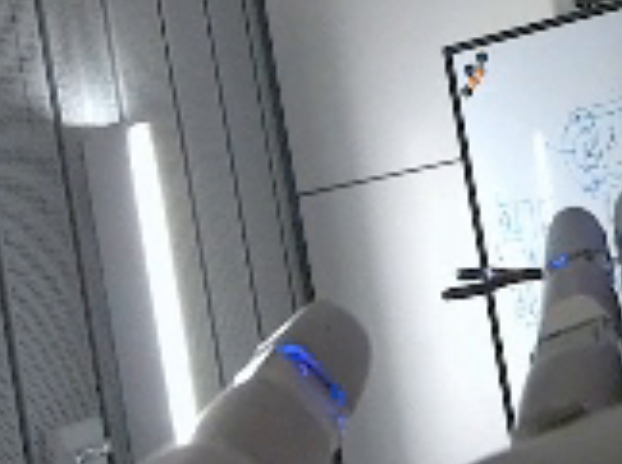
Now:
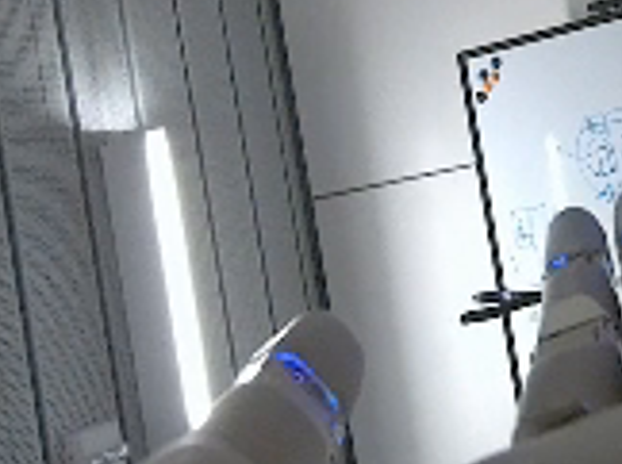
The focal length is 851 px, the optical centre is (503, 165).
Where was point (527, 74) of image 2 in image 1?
[513, 68]
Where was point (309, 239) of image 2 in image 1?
[294, 236]
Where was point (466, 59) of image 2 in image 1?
[451, 54]
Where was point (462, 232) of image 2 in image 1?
[449, 227]
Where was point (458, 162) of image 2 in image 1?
[444, 158]
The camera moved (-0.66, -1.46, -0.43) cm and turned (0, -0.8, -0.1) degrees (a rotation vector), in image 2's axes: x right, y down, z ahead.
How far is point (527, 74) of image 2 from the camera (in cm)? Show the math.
Same point in image 1: (513, 68)
Lens distortion: small, but non-square pixels can throw off triangulation
Depth by eye: about 210.2 cm
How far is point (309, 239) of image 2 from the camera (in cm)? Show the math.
Same point in image 1: (294, 236)
Lens distortion: small
Without the rotation = (294, 236) rotated by (0, 0.8, 0.1) degrees = (306, 235)
Disparity in y = 235 - 239 = -4 px, too small to triangulate
Depth by eye: about 255.5 cm
